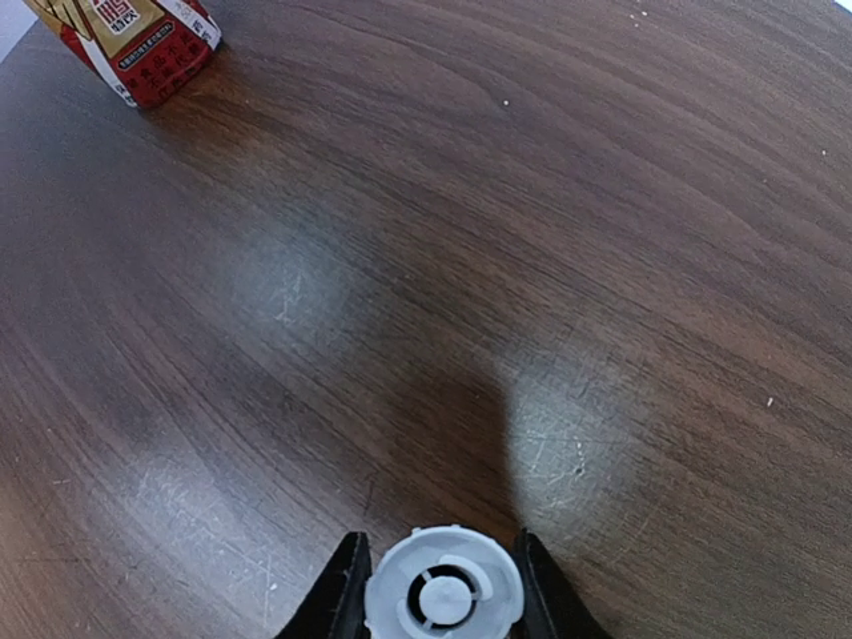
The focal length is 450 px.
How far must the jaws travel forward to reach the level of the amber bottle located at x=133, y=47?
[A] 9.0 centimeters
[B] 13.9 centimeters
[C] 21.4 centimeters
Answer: B
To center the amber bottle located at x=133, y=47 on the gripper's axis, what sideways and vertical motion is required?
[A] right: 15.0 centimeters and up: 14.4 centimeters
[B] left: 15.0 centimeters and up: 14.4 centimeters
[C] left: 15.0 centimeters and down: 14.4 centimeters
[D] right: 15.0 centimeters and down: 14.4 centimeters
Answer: B
